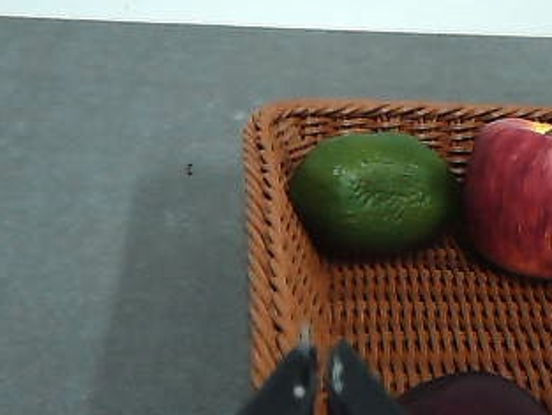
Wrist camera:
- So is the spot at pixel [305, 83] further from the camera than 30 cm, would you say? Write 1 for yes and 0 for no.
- 1
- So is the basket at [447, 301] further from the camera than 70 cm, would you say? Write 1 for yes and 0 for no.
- 0
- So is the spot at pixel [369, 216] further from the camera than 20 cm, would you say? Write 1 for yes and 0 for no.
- 1
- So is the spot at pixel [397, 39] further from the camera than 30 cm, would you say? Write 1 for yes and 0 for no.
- 1
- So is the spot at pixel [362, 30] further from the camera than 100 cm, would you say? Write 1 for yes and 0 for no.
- 0
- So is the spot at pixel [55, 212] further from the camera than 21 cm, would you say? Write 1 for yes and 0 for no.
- 1
